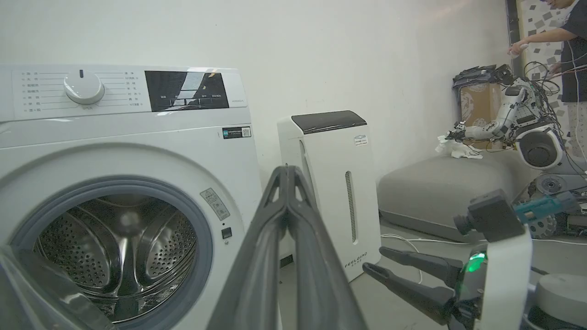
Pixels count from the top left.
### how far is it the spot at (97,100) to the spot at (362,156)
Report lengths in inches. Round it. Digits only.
34

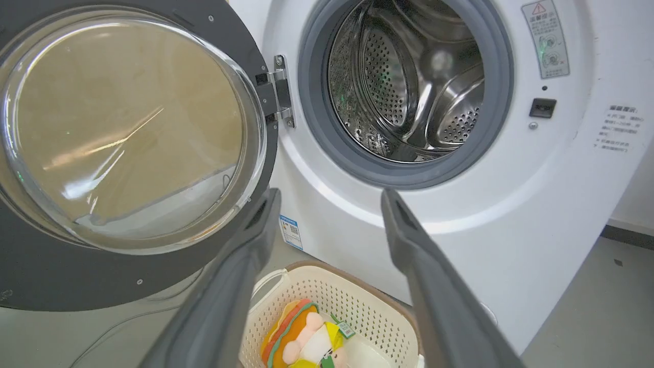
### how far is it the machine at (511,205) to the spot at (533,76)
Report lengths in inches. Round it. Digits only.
6

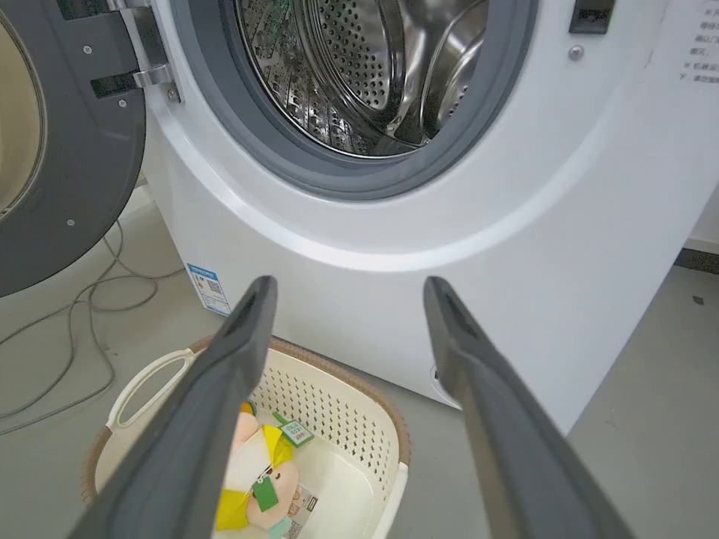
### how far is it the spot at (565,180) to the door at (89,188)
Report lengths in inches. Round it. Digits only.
19

